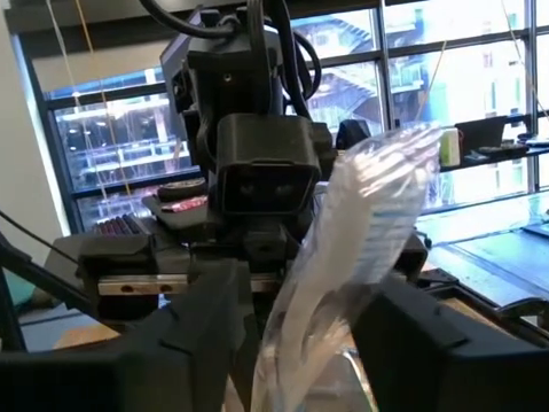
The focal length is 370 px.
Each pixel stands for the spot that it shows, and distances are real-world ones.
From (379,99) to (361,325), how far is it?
12.870 feet

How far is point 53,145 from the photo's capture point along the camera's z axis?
3205mm

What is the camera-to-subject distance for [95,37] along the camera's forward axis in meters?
3.10

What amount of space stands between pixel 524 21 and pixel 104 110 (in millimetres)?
4100

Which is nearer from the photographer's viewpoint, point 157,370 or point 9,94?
point 157,370

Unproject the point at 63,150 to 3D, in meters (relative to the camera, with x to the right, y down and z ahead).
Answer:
(-1.915, -0.499, 3.266)

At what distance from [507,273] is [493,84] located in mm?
2063

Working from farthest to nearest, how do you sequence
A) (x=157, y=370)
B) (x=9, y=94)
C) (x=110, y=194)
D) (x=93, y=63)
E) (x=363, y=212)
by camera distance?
(x=110, y=194), (x=93, y=63), (x=9, y=94), (x=363, y=212), (x=157, y=370)

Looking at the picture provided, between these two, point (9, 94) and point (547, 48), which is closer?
point (9, 94)

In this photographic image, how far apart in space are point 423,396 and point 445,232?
12.641 feet

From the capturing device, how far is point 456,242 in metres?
3.35

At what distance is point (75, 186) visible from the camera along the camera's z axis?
3.35 meters

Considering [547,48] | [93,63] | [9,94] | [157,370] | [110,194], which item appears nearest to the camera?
[157,370]

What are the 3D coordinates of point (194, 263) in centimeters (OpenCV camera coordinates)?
(-4.0, 2.9, 18.4)

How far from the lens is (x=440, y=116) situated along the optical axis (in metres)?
3.72

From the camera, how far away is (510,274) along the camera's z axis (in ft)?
8.59

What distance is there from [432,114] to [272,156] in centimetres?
396.5

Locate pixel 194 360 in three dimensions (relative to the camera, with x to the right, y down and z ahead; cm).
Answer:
(-1.3, 2.5, 6.0)

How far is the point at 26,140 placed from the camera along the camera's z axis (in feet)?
9.62

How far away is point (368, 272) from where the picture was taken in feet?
0.28

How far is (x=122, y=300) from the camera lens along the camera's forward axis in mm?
201

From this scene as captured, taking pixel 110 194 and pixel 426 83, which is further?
pixel 426 83

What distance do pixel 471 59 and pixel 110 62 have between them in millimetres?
3404
